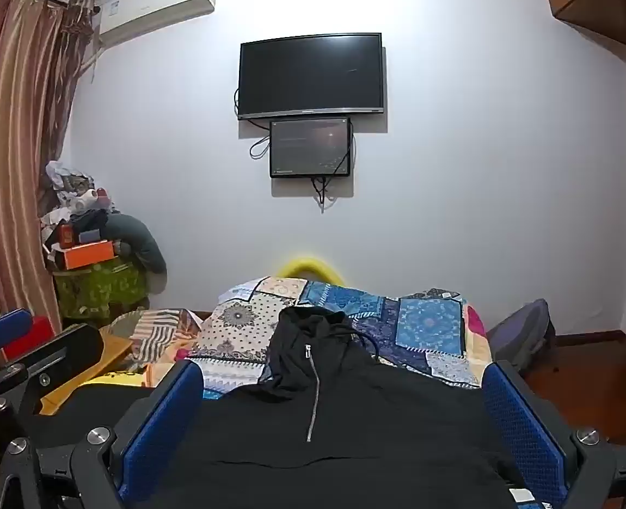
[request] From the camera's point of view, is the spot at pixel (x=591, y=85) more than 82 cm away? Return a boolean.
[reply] true
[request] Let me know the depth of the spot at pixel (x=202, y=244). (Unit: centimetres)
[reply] Roughly 179.4 cm from the viewpoint.
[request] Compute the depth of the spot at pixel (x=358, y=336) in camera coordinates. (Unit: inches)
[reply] The depth is 26.6 in.
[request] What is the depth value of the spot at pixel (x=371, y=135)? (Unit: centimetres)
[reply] About 155.0 cm from the camera.
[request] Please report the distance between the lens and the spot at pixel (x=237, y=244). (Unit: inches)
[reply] It's about 69.6 in away.
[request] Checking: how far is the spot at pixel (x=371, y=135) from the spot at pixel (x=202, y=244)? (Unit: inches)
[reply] Roughly 41.8 in in a straight line.
